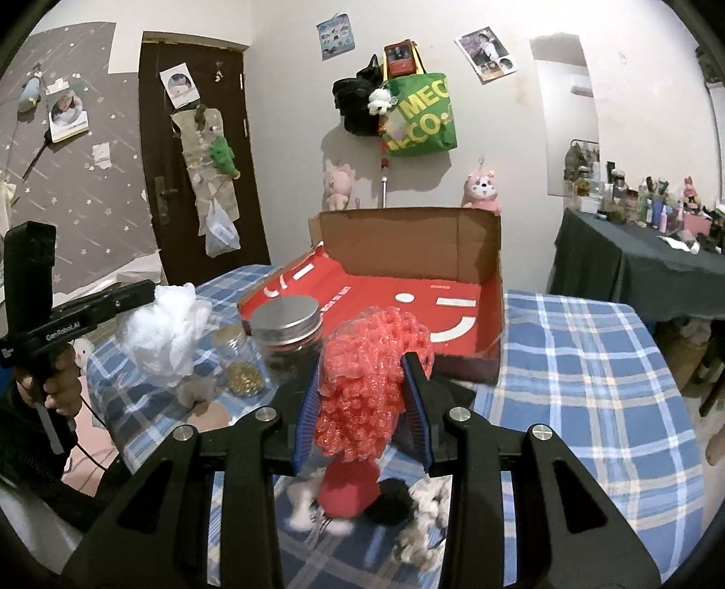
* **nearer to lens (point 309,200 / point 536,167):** point 536,167
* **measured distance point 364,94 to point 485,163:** 638 millimetres
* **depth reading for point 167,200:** 1158 millimetres
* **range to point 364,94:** 1015 millimetres
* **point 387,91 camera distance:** 990 millimetres
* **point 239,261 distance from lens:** 1697 millimetres
